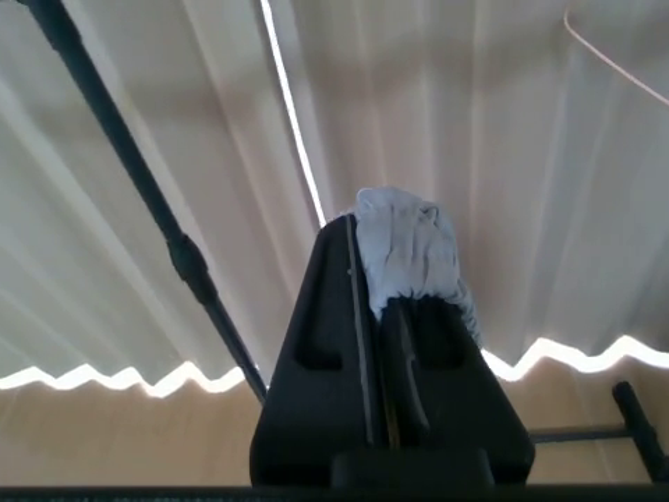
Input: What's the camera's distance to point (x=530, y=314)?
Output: About 40.1 inches from the camera.
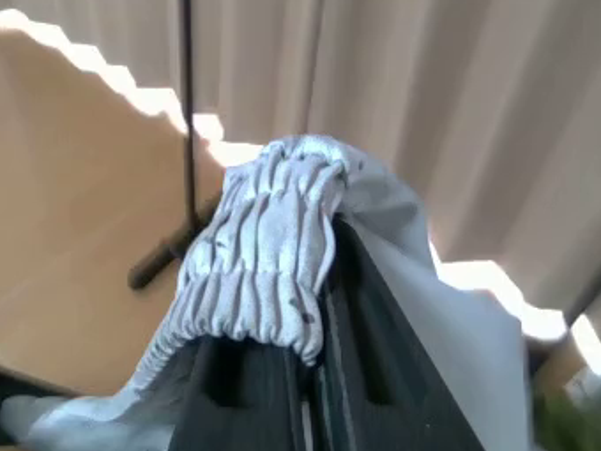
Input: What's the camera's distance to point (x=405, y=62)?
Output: About 42.0 inches from the camera.
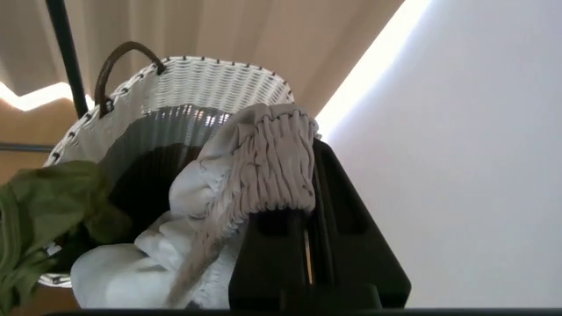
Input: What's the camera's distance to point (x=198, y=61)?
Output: About 23.8 inches from the camera.
